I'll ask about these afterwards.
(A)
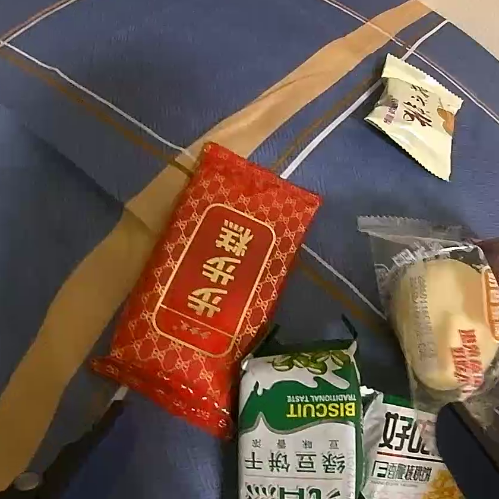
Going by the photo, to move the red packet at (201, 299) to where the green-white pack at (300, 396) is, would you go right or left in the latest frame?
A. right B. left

A. right

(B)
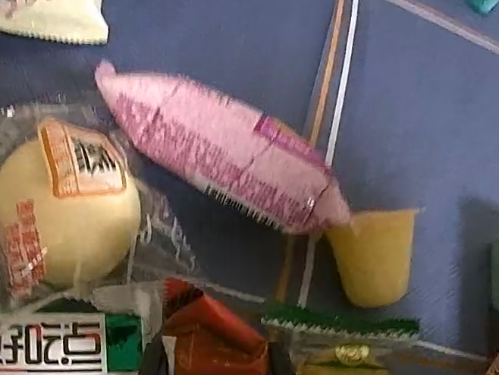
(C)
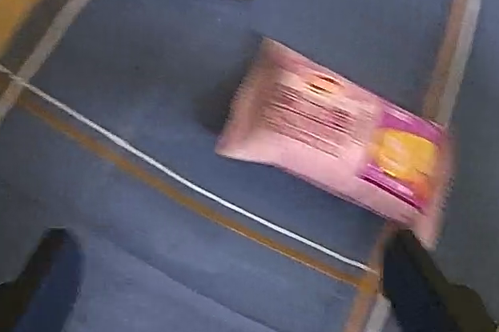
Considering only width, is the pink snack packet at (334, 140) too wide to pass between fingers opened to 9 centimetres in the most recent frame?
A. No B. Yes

A. No

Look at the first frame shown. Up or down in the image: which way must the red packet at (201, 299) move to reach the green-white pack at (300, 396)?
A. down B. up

A. down

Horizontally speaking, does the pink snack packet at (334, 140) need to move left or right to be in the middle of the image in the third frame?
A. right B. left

B. left

